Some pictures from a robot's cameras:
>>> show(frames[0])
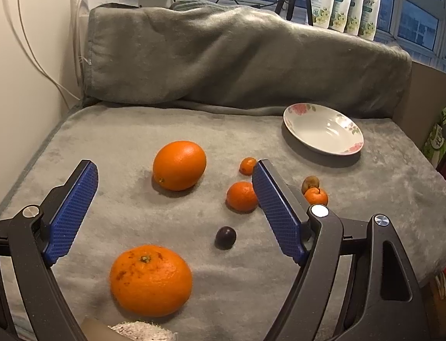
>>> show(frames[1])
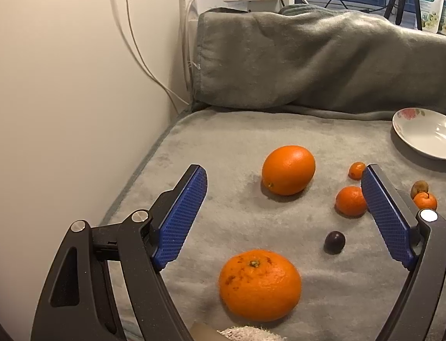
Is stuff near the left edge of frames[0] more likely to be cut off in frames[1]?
No
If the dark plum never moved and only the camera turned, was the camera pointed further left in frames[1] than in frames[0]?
Yes
